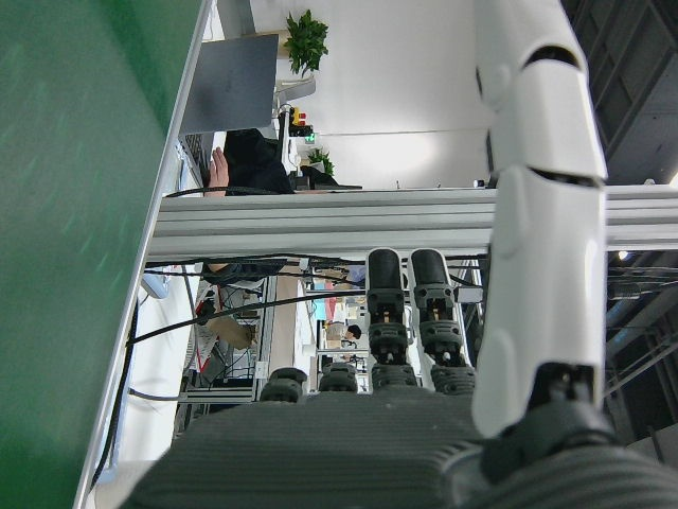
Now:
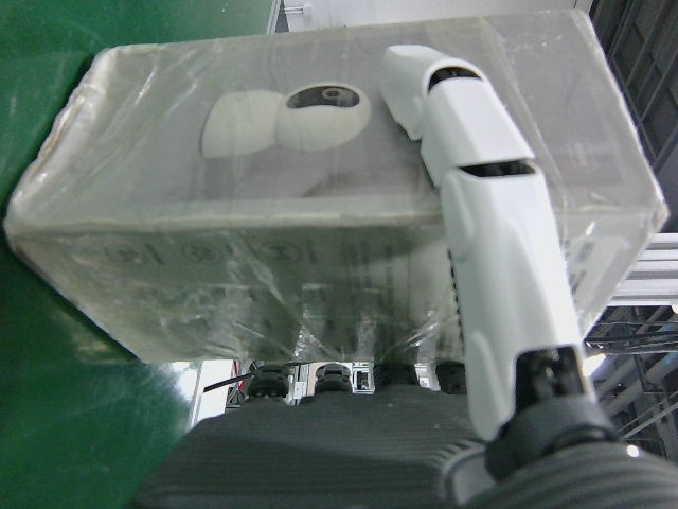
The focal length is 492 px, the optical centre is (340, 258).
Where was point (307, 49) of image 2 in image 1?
out of view
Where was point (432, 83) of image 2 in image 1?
moved
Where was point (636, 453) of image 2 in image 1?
on the gripper
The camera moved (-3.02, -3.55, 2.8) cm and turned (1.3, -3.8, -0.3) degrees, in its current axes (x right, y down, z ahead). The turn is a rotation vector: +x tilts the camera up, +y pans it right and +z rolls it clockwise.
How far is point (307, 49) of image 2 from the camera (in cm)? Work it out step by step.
In image 1: out of view, so can't triangulate
Depth ≈ 16.3 cm
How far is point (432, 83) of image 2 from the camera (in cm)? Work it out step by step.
In image 1: it moved, so can't triangulate
Depth ≈ 10.6 cm
